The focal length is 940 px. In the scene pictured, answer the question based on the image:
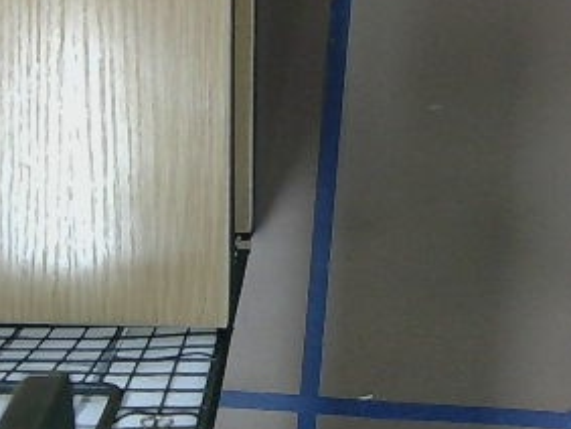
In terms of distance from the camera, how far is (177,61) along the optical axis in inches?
17.13

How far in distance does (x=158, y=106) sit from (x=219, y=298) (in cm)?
9.9

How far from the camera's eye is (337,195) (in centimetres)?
47.7

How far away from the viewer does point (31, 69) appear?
41.1cm

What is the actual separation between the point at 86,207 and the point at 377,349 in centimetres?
16.8

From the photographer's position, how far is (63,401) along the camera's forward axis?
141 millimetres

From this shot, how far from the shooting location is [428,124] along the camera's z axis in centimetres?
47.2

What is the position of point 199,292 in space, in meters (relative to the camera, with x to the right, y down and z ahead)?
(-0.042, 0.038, 0.458)

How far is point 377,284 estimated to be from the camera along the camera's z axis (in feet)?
1.592

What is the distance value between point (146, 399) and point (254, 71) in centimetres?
17.4

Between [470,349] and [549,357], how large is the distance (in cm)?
4.1

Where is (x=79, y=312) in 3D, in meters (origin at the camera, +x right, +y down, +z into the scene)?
(-0.098, 0.046, 0.448)

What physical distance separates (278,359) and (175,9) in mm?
187

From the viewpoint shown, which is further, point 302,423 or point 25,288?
point 302,423

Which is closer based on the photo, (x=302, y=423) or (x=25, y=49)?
(x=25, y=49)

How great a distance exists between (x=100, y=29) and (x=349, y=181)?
14.5cm

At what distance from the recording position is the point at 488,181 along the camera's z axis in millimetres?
476

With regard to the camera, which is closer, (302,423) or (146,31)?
(146,31)

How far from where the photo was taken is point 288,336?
489 millimetres

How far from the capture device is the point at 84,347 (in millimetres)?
431

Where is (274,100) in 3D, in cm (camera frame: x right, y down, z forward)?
(-0.6, -5.7, 46.6)
